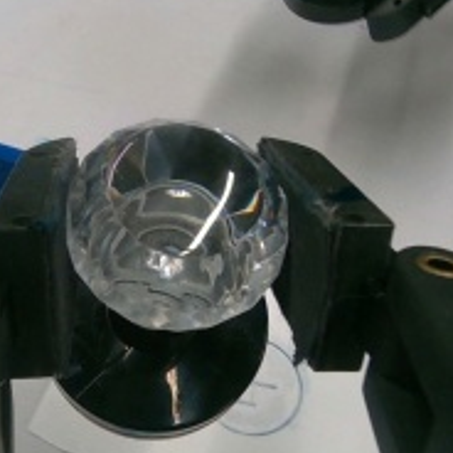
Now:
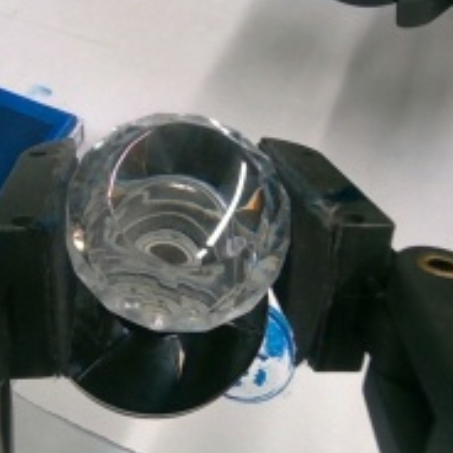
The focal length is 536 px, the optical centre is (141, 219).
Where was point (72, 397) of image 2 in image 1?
[82, 431]
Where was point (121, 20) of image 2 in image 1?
[119, 69]
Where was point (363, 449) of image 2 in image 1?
out of view
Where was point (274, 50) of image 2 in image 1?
[268, 83]
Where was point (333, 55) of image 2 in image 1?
[326, 82]
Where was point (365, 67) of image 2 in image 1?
[359, 91]
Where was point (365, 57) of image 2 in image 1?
[358, 81]
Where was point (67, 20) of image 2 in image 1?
[68, 74]
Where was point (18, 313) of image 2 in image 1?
on the gripper
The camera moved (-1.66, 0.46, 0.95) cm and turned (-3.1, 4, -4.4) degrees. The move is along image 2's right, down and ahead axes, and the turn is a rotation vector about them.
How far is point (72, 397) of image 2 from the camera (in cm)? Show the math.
Match in image 1: (82, 431)
Lens distortion: small
Without the rotation = (82, 431) rotated by (3.1, -4, 4.4) degrees = (30, 394)
Disparity in x = 30 − 72 = -42 px
Pixels from centre = 30 − 141 = -111 px
Depth = (focal length × move right − pixels from centre × move ahead) / disparity = (536 × (-1.66) − (-111) × 0.95) / (-42) = (-889.76 − (-105.45)) / (-42) = -784.31 / (-42) = 18.7 cm
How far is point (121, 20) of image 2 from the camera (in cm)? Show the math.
Match in image 1: (119, 69)
Lens distortion: small
Without the rotation = (119, 69) rotated by (3.1, -4, 4.4) degrees = (94, 34)
Disparity in x = 94 − 121 = -27 px
Pixels from centre = 94 − 141 = -47 px
Depth = (focal length × move right − pixels from centre × move ahead) / disparity = (536 × (-1.66) − (-47) × 0.95) / (-27) = (-889.76 − (-44.65)) / (-27) = -845.11 / (-27) = 31.3 cm
